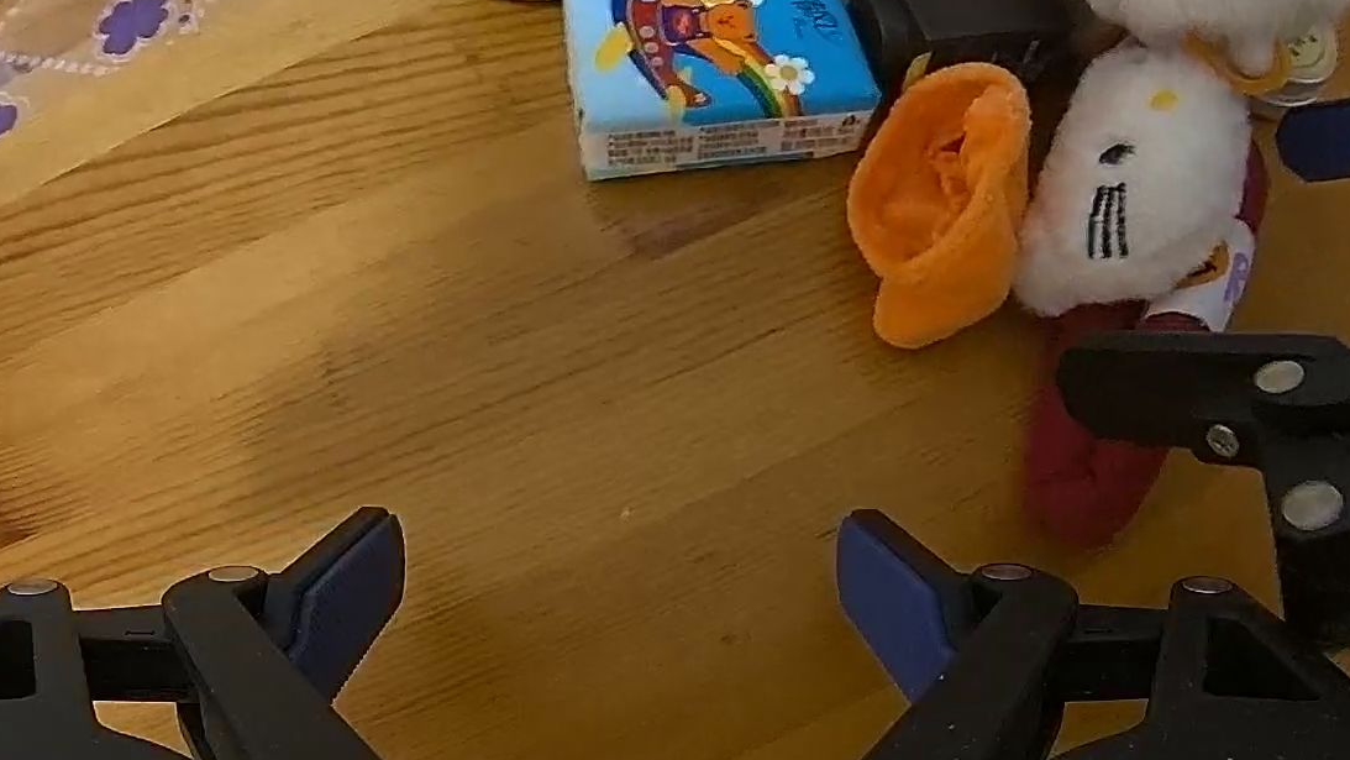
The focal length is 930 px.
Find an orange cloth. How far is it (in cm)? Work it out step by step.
Location: (936, 202)
Opposite edges: (934, 342), (940, 70)
Size in the image = sqrt((940 - 934)^2 + (342 - 70)^2) = 272 px
Real size: about 5.4 cm
Distance from the camera = focal length * real size / size in the image = 930 * 5.4 / 272 = 18.5 cm
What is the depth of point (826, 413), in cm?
18.4
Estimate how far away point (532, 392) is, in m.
0.19
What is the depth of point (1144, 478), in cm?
15.4
